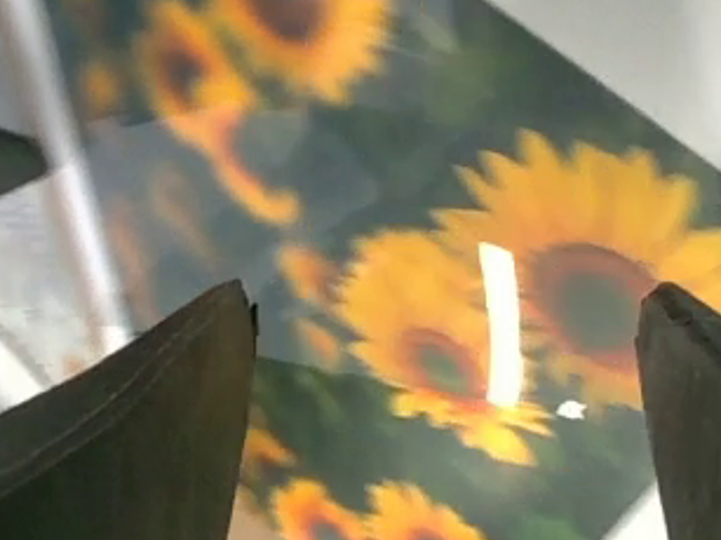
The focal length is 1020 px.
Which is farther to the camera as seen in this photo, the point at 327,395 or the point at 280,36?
the point at 327,395

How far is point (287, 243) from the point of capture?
258 millimetres

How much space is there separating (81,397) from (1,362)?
405 millimetres

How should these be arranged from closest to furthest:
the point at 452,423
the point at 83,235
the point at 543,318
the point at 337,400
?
the point at 543,318
the point at 452,423
the point at 337,400
the point at 83,235

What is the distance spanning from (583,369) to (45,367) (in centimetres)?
29.5

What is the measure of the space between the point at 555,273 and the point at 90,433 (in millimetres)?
121

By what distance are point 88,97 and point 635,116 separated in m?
0.18

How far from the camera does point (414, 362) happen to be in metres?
0.25

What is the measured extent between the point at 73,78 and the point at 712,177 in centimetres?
19.5

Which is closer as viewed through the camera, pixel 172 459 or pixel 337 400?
pixel 172 459

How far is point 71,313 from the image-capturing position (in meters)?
0.39

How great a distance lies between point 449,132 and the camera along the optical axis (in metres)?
0.20

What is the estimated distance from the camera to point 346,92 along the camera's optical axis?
8.34 inches

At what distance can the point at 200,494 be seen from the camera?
12.2 cm

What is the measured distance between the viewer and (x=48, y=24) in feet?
0.94

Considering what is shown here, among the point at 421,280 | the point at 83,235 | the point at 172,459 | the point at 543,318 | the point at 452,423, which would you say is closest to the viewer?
the point at 172,459

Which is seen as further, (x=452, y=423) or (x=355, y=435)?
(x=355, y=435)

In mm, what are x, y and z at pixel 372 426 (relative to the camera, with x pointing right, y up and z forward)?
(4, -41, 277)

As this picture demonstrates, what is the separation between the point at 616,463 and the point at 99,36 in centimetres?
16.9

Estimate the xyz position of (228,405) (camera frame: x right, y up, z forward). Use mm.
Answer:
(-17, -17, 136)

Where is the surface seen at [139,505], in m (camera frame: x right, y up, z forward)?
(-0.020, -0.022, 0.100)

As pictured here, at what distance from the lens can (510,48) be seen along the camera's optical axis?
174 mm

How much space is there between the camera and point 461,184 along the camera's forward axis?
20.2 cm
